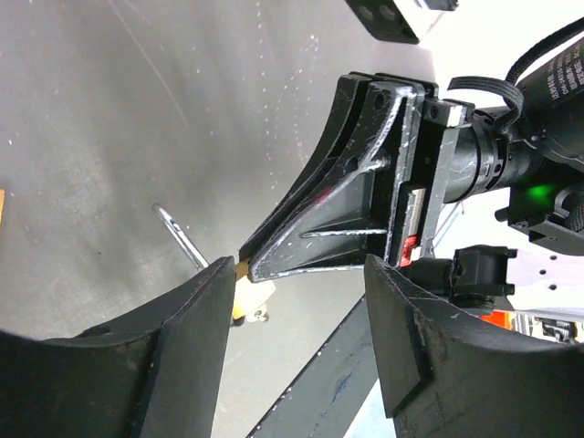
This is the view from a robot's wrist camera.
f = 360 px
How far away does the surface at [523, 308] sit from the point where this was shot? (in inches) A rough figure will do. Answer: I'd say 17 in.
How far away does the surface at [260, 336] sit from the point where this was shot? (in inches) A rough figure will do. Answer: I'd say 13 in.
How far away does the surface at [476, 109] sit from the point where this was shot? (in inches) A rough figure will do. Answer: I'd say 9 in.
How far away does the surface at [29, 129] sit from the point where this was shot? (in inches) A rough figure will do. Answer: I'd say 8 in.
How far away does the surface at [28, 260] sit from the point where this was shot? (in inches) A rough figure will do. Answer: I'd say 8 in.
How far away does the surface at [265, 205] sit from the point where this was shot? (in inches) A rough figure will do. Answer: I'd say 13 in.
